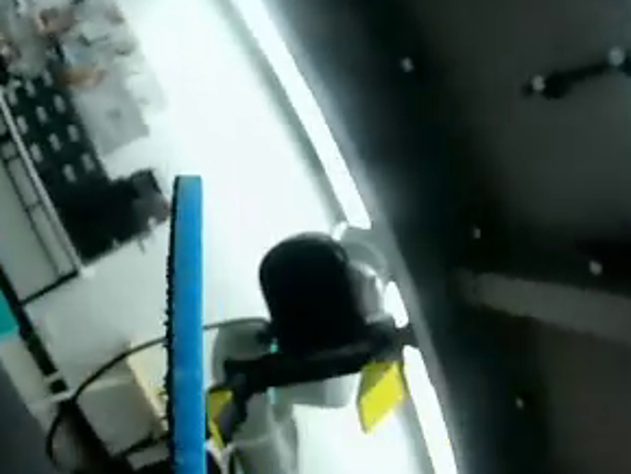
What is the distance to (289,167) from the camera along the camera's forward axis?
10.944 feet

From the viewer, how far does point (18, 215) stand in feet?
8.69

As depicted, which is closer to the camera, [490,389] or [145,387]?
[145,387]

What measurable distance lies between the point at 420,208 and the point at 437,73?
0.98 meters

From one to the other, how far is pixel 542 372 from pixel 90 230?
3.27m

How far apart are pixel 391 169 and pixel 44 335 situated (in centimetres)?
269.4

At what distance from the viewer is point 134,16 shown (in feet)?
9.78

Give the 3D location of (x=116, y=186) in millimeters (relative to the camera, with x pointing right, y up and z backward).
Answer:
(-1157, 325, -2553)

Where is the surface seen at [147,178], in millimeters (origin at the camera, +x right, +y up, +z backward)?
(-995, 377, -2649)

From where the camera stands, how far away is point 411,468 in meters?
3.72

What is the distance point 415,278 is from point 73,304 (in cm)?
240.7

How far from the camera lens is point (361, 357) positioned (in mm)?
319

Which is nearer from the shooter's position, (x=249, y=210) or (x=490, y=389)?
(x=249, y=210)

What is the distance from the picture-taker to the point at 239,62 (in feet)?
10.63

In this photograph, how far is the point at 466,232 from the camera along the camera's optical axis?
3.38m

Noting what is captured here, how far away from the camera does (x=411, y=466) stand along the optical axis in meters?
3.72

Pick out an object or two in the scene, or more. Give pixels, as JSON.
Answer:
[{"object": "insole", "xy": [191, 344]}]

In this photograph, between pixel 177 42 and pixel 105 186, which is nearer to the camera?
pixel 105 186
